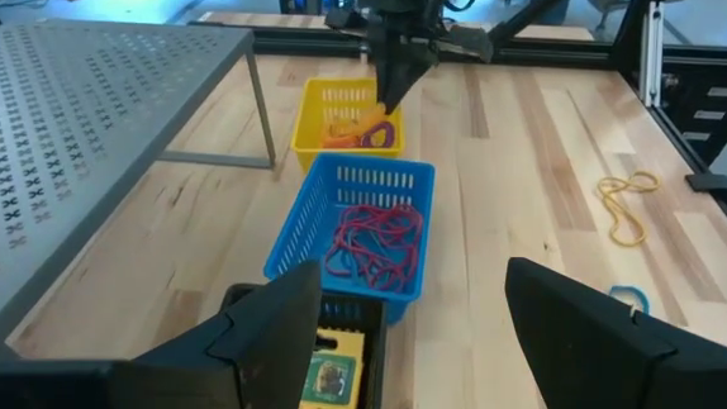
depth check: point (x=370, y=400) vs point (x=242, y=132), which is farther point (x=242, y=132)
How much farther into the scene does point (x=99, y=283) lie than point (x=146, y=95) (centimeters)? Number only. 7
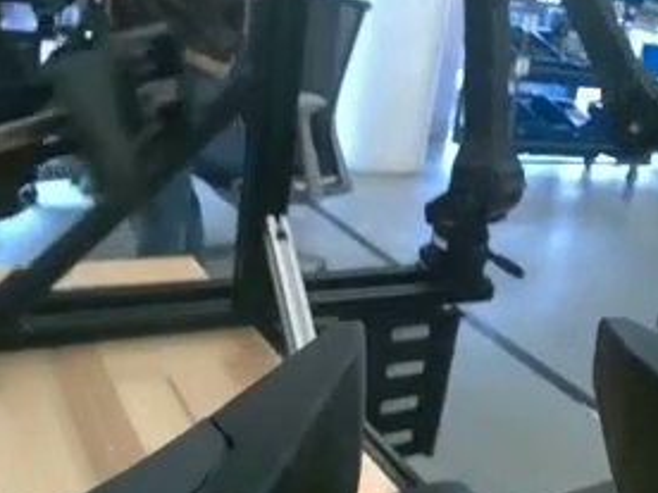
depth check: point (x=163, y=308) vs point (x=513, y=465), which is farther point (x=513, y=465)
